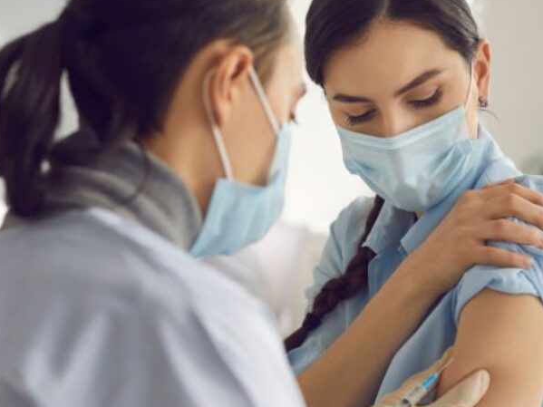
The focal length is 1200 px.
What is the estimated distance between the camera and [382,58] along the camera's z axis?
1.30 meters

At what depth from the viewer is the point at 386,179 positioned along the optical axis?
1.37m

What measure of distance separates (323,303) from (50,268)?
70 centimetres

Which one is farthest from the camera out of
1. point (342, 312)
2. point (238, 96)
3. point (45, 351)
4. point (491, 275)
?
point (342, 312)

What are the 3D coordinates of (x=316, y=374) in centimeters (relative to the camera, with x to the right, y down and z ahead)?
(5, 19, 133)

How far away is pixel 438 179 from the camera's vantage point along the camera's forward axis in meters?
1.36

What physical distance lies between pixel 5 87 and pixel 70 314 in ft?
0.74

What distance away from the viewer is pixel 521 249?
1.20 meters

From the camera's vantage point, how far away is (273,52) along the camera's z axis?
3.12 ft

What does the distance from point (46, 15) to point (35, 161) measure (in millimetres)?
5707

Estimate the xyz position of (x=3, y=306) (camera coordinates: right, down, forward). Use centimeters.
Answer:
(-17, 7, 78)

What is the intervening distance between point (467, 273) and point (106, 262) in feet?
1.75

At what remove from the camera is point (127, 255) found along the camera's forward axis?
793 mm

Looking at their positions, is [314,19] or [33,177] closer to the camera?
[33,177]

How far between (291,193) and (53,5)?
1623mm

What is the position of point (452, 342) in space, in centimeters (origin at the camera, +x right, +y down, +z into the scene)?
(19, 14, 125)

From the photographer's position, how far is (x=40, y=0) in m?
6.40

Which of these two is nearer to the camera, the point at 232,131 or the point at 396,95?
the point at 232,131

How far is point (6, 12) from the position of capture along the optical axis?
635cm

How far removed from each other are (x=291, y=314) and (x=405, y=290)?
370 cm

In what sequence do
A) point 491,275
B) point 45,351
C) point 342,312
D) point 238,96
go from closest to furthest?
point 45,351
point 238,96
point 491,275
point 342,312

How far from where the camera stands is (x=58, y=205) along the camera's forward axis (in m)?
0.84
